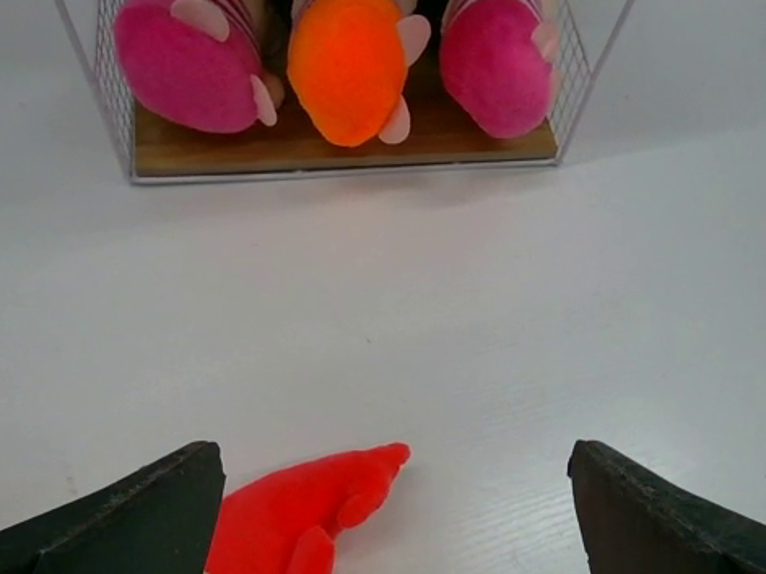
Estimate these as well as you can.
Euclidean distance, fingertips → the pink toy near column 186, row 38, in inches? I'd put it at 12 in.
